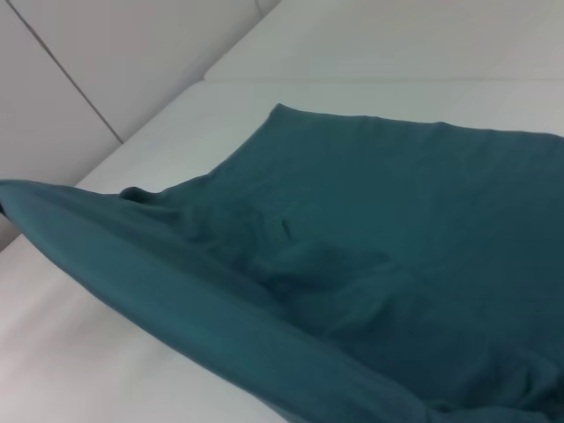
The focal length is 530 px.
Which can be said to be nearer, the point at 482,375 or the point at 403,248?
the point at 482,375

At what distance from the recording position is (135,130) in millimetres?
963

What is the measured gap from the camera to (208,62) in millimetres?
1028

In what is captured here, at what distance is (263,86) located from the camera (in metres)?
0.831

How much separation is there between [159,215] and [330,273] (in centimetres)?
23.6

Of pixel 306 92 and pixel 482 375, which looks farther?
pixel 306 92

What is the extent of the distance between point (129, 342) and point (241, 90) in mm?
469

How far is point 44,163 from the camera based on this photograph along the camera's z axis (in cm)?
88.4

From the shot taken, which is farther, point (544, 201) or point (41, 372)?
point (41, 372)

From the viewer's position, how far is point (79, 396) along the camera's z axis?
1.687 ft

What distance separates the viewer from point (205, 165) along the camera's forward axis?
73.1cm

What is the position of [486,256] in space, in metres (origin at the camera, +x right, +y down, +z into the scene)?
(0.148, 0.032, 0.401)

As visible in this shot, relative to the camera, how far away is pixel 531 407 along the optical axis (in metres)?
0.311

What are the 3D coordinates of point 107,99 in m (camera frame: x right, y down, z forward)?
(-0.309, -0.197, 0.925)

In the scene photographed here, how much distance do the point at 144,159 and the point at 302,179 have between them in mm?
361

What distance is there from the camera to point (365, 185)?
20.71 inches

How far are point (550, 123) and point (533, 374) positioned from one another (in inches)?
9.57

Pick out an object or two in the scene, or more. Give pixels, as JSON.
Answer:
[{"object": "raised band", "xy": [177, 292]}]
